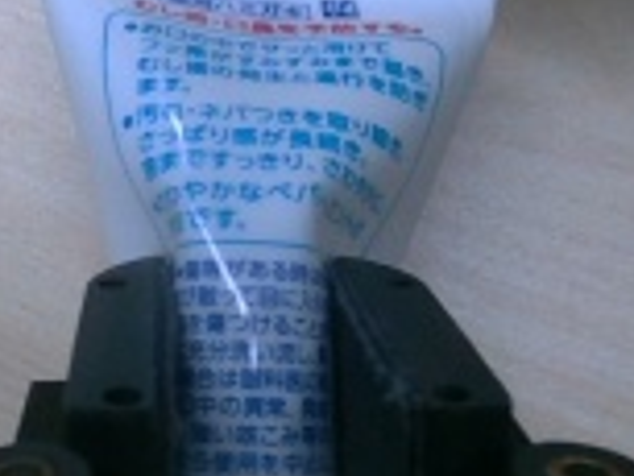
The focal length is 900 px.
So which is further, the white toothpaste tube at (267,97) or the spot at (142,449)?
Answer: the white toothpaste tube at (267,97)
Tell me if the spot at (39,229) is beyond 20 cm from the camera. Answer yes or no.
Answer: no
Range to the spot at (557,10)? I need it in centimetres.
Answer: 14.4 cm
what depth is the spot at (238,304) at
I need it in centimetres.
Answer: 9.1 cm
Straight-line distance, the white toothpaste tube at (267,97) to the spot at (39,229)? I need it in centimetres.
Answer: 5.7 cm
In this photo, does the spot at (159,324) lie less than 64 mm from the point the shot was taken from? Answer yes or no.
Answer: no
